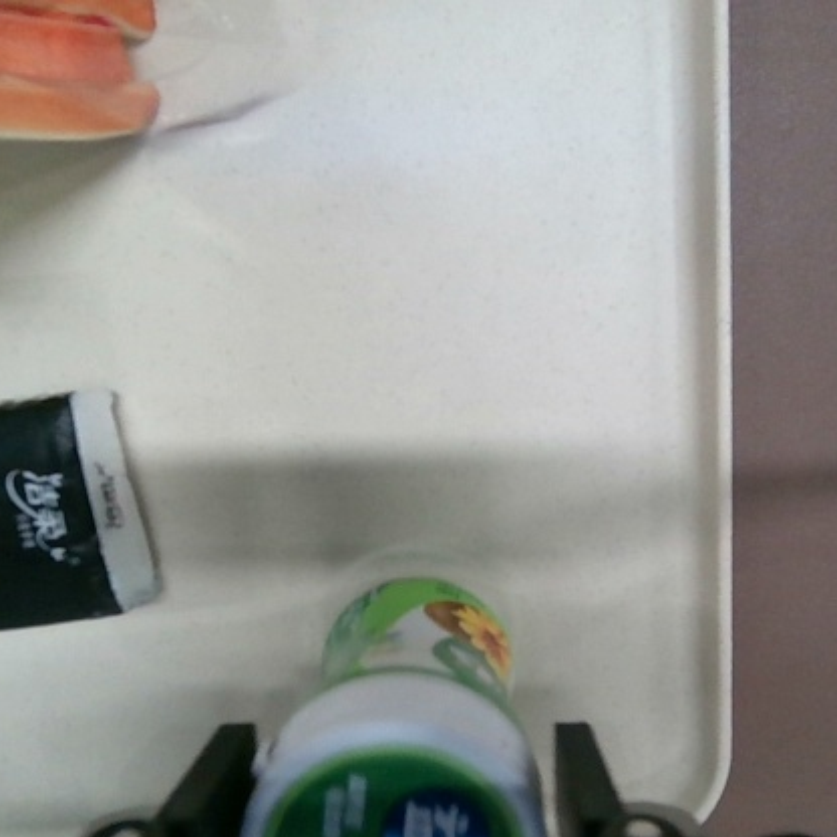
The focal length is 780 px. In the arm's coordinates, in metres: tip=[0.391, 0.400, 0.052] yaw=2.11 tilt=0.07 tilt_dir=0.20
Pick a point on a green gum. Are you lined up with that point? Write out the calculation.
Green gum: pixel (405, 807)
Spot straight below the gripper: (410, 750)
Error right in the image ≈ 0.002 m
Error up in the image ≈ 0.003 m
Image right, in the arm's axes = (cos(yaw), sin(yaw)) = (cos(2.11), sin(2.11)) = (-0.513, 0.858)
Image up, in the arm's axes = (-sin(yaw), cos(yaw)) = (-0.858, -0.513)
Move = error right × image right + error up × image up = 0.002 × (-0.513, 0.858) + 0.003 × (-0.858, -0.513) = (-0.004, 0.000) m
Goal = tip + move = (0.391, 0.400) + (-0.004, 0.000) = (0.387, 0.400) m
Length of the move = √((-0.004)² + 0.000²) = 0.004 m
Lined up (within 0.02 m)? 0.004 < 0.02, so yes
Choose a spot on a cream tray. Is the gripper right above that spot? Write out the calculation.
Cream tray: pixel (471, 264)
Spot straight below the gripper: (410, 750)
Error right in the image ≈ 0.013 m
Error up in the image ≈ 0.098 m
Image right, in the arm's axes = (cos(yaw), sin(yaw)) = (cos(2.11), sin(2.11)) = (-0.513, 0.858)
Image up, in the arm's axes = (-sin(yaw), cos(yaw)) = (-0.858, -0.513)
Move = error right × image right + error up × image up = 0.013 × (-0.513, 0.858) + 0.098 × (-0.858, -0.513) = (-0.091, -0.039) m
Goal = tip + move = (0.391, 0.400) + (-0.091, -0.039) = (0.300, 0.361) m
Length of the move = √((-0.091)² + (-0.039)²) = 0.099 m
Lined up (within 0.02 m)? 0.099 ≥ 0.02, so no
